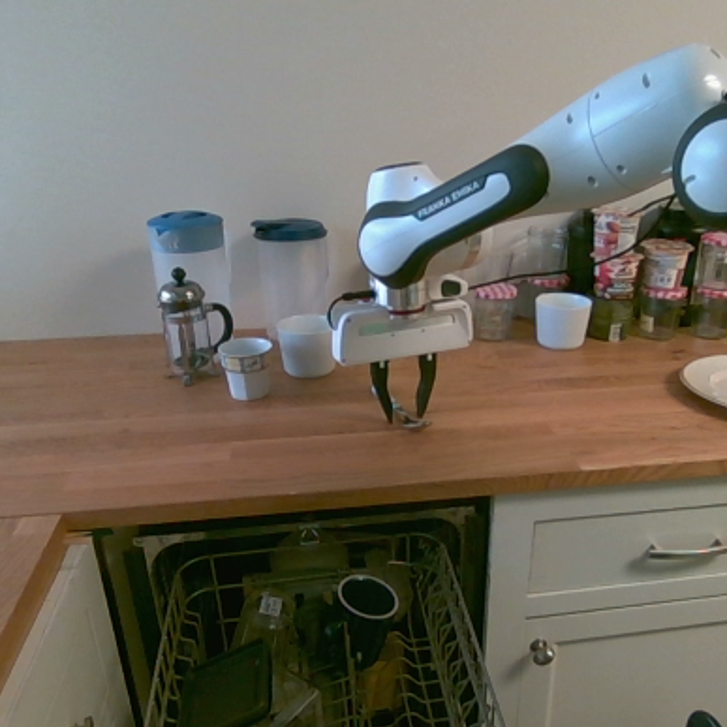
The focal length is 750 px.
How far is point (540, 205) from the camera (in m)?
0.745
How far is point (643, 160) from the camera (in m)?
0.682
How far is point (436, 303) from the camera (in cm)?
101.8
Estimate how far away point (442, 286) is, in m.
1.005
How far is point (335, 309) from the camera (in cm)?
99.5
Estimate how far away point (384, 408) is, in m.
1.066
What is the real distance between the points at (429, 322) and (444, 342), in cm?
3.8
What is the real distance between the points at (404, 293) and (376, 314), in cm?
5.0
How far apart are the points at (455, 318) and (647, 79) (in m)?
0.444
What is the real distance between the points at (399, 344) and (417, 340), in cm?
2.8
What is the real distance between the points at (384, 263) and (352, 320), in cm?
16.2
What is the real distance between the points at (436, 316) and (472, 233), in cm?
26.2
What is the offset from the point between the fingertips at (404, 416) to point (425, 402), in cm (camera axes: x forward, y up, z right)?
-0.9, 1.9, 3.0
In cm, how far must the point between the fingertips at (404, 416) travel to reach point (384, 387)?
6.4
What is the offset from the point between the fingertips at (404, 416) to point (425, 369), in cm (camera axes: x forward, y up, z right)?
-2.9, 6.7, 2.9
